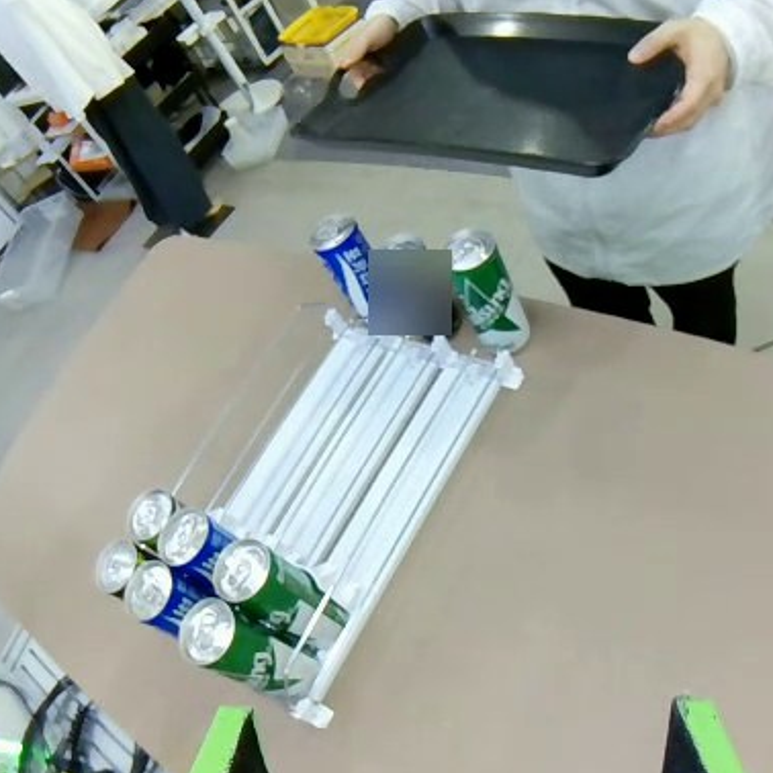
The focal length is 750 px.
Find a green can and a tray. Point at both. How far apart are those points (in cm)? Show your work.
Green can: pixel (483, 283), depth ≈ 64.6 cm
Tray: pixel (518, 88), depth ≈ 61.0 cm
Offset across the image ≈ 18.2 cm
Depth offset = 64.6 - 61.0 = 3.6 cm
Total distance = √(offset across the image² + depth offset²) = √(18.2² + 3.6²) = 18.6 cm
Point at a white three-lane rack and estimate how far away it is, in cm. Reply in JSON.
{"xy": [346, 461], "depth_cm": 72.8}
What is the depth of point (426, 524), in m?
0.673
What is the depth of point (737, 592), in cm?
55.8
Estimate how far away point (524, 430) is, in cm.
68.7
